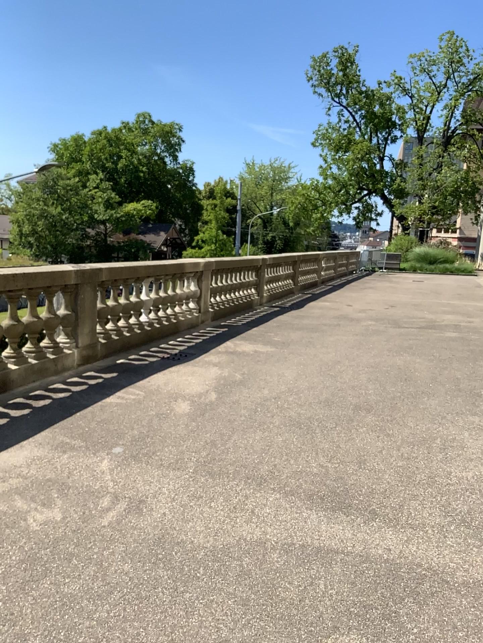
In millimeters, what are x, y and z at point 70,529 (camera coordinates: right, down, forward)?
(-838, 1064, 2648)

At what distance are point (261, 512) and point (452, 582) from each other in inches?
39.0

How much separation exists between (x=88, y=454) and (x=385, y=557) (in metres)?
1.97

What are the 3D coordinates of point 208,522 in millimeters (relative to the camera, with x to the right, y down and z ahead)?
(-165, 1081, 2789)

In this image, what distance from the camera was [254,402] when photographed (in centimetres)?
482

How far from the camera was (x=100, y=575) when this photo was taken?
7.63 ft

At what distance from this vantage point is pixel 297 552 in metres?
2.56

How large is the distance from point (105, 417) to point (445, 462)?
2.54 metres

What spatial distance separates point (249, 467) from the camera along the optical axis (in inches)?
137

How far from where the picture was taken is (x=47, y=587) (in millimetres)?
2223

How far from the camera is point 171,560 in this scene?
245cm

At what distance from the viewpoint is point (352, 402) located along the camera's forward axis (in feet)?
15.9

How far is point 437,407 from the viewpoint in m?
4.66

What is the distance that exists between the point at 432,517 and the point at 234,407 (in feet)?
6.83

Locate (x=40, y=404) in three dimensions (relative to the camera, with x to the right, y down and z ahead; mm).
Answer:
(-1756, 790, 4711)

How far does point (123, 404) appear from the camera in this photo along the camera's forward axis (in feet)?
15.1

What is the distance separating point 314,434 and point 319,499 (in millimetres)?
1009

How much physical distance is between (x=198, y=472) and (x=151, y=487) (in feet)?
1.15
